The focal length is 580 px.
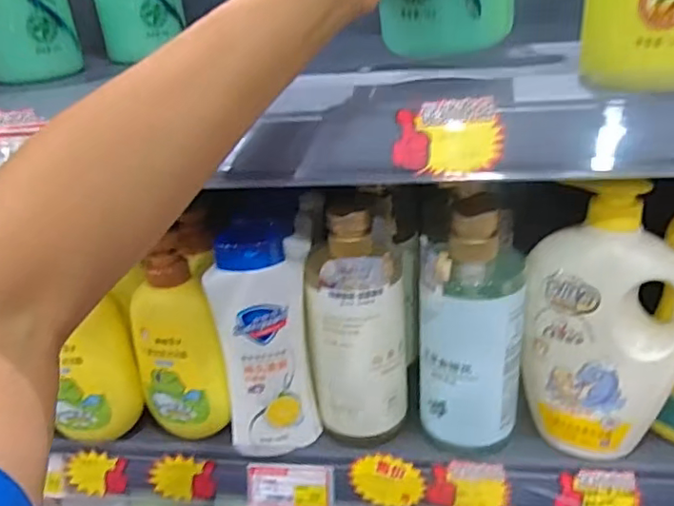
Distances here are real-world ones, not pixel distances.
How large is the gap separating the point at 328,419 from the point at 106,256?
317 millimetres

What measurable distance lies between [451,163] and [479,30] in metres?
0.090

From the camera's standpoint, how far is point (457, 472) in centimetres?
48.0

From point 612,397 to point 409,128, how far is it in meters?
0.269

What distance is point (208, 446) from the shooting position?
0.524m

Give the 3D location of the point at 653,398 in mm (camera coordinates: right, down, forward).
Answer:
(245, 112, 446)

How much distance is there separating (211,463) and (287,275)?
0.650 ft

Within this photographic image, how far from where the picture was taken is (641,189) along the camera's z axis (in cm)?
40.9

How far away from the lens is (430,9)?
1.153ft

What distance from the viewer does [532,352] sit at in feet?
1.546

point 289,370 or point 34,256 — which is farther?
point 289,370

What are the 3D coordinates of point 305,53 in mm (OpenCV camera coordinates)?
(-16, -102, 295)

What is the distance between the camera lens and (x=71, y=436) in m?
0.520

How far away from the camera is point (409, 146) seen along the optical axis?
34.7 centimetres

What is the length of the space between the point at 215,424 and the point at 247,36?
36.3 cm

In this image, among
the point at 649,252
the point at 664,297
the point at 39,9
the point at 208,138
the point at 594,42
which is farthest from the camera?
the point at 39,9

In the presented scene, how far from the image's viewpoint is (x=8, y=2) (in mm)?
516

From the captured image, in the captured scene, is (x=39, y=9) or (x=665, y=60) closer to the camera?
(x=665, y=60)

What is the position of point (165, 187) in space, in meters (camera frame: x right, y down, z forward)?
(-0.076, -0.029, 0.256)

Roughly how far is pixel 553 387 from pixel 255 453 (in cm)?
25.8

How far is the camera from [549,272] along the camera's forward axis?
1.451ft

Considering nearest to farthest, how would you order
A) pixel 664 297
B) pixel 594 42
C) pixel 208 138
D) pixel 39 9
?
1. pixel 208 138
2. pixel 594 42
3. pixel 664 297
4. pixel 39 9
